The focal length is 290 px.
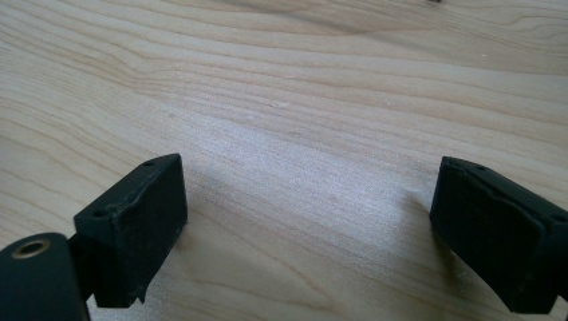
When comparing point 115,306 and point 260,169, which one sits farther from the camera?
point 260,169

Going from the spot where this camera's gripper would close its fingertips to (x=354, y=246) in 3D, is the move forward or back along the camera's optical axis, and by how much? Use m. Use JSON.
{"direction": "back", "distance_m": 0.018}

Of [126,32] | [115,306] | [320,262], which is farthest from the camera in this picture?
[126,32]

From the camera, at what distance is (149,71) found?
0.420ft

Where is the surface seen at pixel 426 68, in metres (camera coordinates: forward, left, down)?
(0.129, -0.064, -0.041)

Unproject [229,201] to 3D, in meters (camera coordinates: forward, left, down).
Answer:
(0.101, 0.019, 0.014)

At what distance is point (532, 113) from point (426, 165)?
0.178ft

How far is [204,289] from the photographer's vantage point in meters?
0.089

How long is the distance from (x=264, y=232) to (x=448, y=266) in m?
0.060

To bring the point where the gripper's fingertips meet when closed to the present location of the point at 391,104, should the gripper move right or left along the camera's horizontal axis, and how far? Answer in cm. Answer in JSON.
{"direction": "right", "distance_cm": 3.6}

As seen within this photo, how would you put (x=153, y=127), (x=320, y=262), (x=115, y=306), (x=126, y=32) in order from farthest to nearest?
1. (x=126, y=32)
2. (x=153, y=127)
3. (x=320, y=262)
4. (x=115, y=306)

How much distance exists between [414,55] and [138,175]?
0.125m

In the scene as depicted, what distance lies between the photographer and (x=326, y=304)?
0.285ft

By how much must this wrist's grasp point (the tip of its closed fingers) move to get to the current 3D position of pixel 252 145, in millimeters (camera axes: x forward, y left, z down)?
(-1, 21, -12)

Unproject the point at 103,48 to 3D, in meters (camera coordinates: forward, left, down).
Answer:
(0.134, 0.084, -0.052)

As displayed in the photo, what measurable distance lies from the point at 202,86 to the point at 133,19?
0.193 ft

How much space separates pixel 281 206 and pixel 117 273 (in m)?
0.053

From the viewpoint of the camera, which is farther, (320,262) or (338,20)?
(338,20)

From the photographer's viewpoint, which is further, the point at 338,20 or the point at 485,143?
the point at 338,20

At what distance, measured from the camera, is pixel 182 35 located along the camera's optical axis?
13.8cm

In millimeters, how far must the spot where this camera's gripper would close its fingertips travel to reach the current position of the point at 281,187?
13

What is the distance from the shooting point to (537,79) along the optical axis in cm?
12.6

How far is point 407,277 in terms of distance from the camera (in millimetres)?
90

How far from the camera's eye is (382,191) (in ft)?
0.338

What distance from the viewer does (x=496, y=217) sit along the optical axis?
0.066 meters

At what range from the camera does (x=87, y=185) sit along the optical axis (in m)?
0.104
